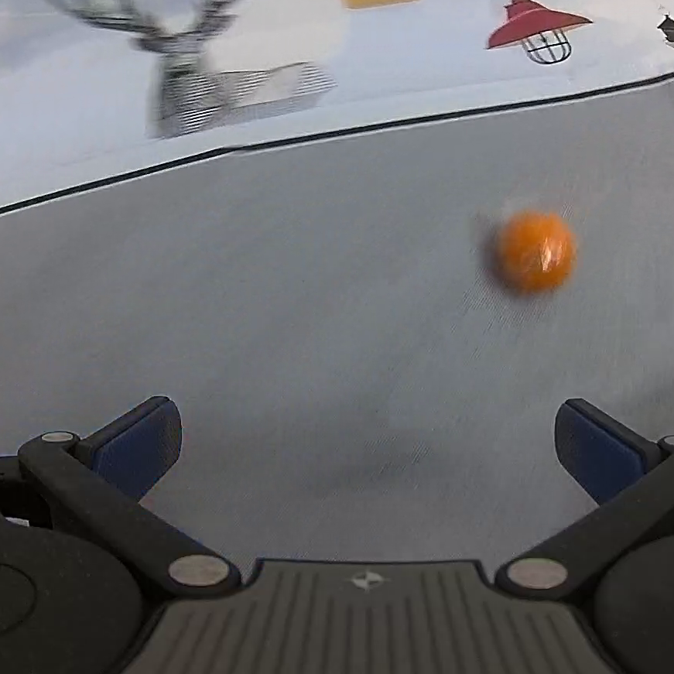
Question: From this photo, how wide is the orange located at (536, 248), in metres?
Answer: 0.038 metres.

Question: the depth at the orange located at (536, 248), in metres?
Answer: 0.255 metres.

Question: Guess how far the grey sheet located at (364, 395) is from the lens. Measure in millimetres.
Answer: 250 millimetres.

